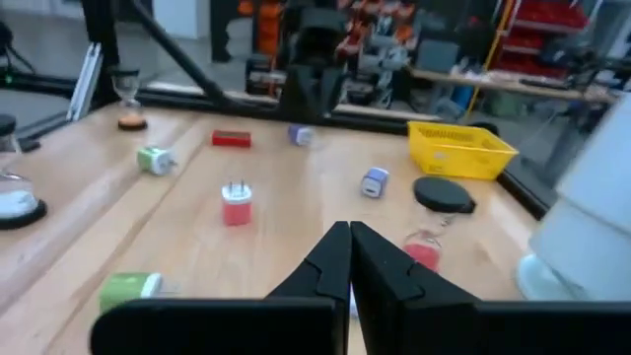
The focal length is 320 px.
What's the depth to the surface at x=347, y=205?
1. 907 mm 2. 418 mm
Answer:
2.
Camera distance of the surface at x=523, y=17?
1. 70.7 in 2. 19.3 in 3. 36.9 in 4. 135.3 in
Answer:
4.
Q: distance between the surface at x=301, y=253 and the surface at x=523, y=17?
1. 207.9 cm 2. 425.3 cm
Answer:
2.
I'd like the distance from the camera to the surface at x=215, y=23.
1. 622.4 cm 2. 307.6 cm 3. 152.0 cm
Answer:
2.
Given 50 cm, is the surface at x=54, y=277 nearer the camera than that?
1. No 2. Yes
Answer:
2.
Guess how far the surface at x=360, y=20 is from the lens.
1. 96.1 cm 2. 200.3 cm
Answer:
2.
